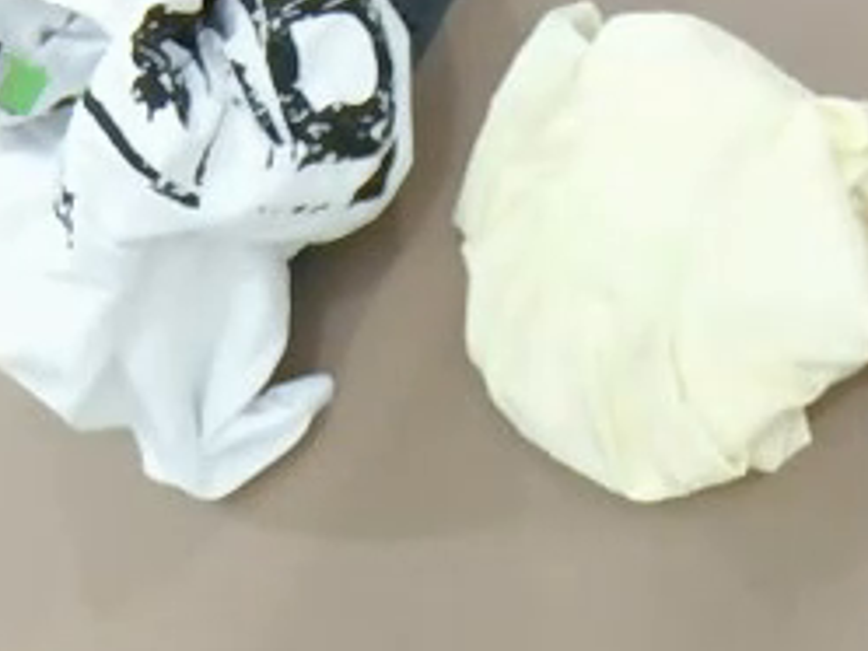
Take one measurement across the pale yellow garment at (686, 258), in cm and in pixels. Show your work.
Actual span ≈ 20.5 cm
Endpoints: (581, 469), (780, 72)
Span in the image = √((780 - 581)² + (469 - 72)²) = 444 px
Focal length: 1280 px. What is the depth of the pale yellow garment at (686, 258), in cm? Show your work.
Depth = focal length × actual span / span in the image = 1280 × 20.5 / 444 = 59.1 cm
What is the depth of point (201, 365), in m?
0.625
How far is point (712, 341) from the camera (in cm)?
53.5
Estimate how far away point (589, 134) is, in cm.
57.0
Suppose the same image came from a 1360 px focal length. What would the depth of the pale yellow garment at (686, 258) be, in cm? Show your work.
Depth = focal length × actual span / span in the image = 1360 × 20.5 / 444 = 62.8 cm
